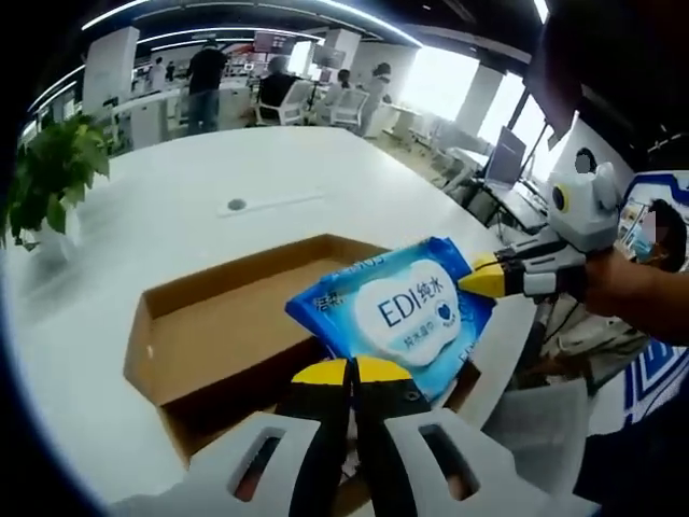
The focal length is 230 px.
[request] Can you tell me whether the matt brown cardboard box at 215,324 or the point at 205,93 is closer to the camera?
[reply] matt brown cardboard box at 215,324
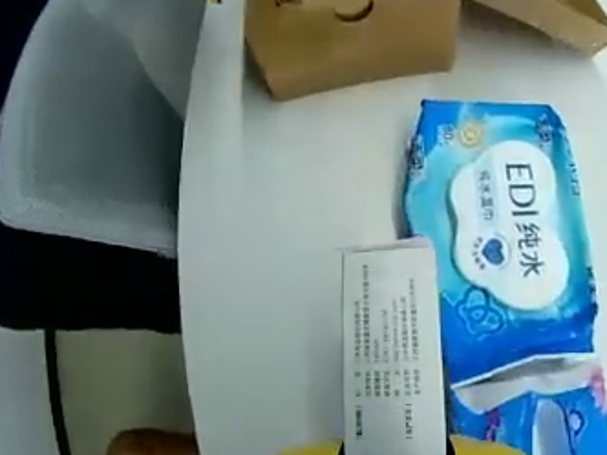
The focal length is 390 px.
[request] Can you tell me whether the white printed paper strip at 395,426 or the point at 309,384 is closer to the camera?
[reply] white printed paper strip at 395,426
